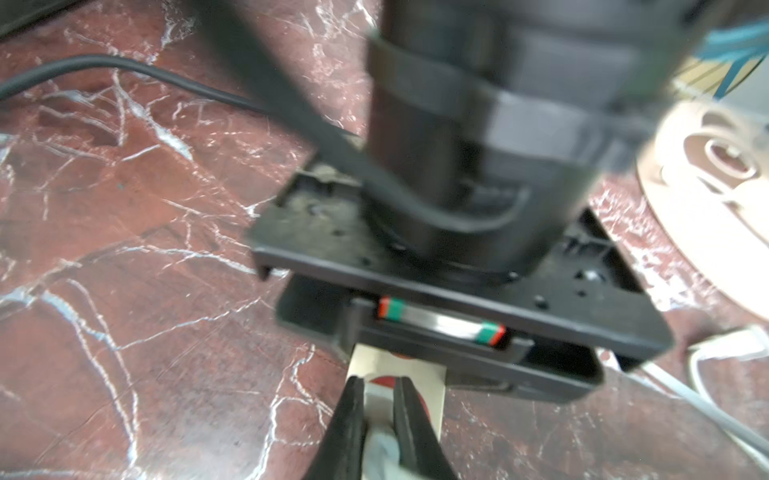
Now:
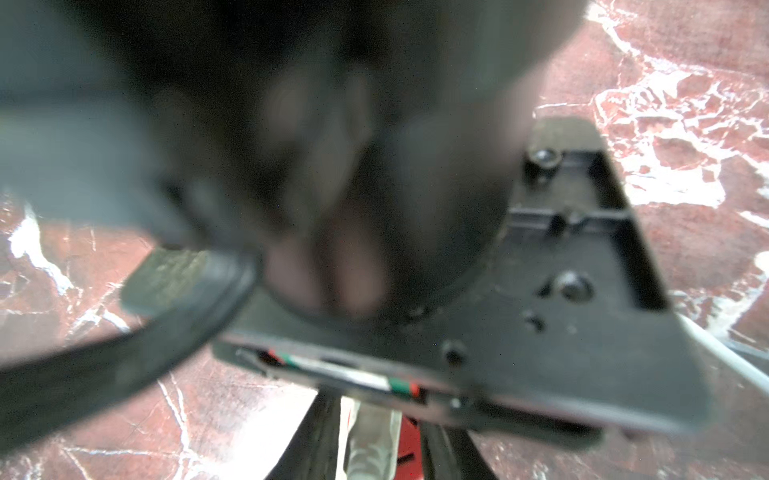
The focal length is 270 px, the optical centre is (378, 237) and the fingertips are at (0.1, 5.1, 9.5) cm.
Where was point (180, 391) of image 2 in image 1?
[136, 393]
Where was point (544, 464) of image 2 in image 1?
[504, 470]
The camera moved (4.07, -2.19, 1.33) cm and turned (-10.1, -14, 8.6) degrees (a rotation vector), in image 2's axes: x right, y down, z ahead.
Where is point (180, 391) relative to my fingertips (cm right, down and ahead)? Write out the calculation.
In image 1: (136, 393)
Lens distortion: small
With the camera's turn undone = (136, 393) rotated by (10.1, 14, -8.6) degrees = (264, 340)
Shift in x = 264 − 180 = 84 px
Pixels from centre = 264 − 378 = -114 px
Depth = (focal length × move right − pixels from centre × move ahead) ÷ shift = (270 × 4.07 − (-114) × 1.33) ÷ 84 = (1098.9 − (-151.62)) ÷ 84 = 1250.52 ÷ 84 = 14.9 cm
Right of the camera ≈ -11.0 cm
Down from the camera ≈ 7.9 cm
Offset = (right, down, depth) − fingertips = (-11.0, 7.9, 14.9) − (0.1, 5.1, 9.5) = (-11.1, 2.8, 5.4) cm
Between the fingers? no
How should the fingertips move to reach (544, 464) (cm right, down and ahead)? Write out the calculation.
In image 1: (504, 470)
Lens distortion: small
With the camera's turn undone = (504, 470) rotated by (10.1, 14, -8.6) degrees = (606, 401)
Shift in y = 401 − 464 = -63 px
Pixels from centre = 401 − 237 = 164 px
Depth = (focal length × move down − pixels from centre × move ahead) ÷ shift = (270 × (-2.19) − 164 × 1.33) ÷ (-63) = (-591.3 − 218.12) ÷ (-63) = -809.42 ÷ (-63) = 12.8 cm
Right of the camera ≈ 7.9 cm
Down from the camera ≈ 10.1 cm
Offset = (right, down, depth) − fingertips = (7.9, 10.1, 12.8) − (0.1, 5.1, 9.5) = (7.8, 5.0, 3.3) cm
Between the fingers? no
